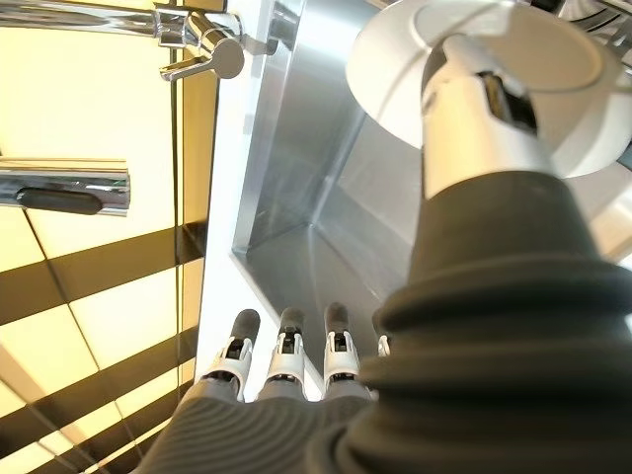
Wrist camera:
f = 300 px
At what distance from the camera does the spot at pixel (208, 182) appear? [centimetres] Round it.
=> ~62 centimetres
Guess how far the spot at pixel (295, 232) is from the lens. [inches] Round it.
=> ~29 inches
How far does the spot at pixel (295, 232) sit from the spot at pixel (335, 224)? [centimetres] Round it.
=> ~10 centimetres
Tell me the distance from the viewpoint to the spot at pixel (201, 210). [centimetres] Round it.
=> ~68 centimetres
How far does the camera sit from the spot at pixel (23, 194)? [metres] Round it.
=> ~0.23 metres
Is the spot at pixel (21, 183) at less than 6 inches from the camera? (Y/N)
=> N
